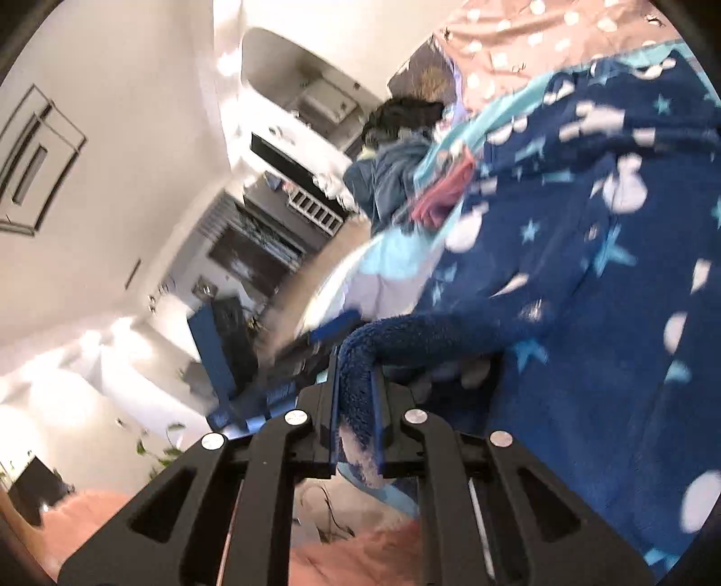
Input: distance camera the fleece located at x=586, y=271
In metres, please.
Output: 0.14 metres.
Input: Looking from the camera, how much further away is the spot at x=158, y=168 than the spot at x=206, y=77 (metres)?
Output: 0.65 metres.
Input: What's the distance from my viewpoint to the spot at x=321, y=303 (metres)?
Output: 1.01 metres.
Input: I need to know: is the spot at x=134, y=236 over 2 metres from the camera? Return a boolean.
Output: True
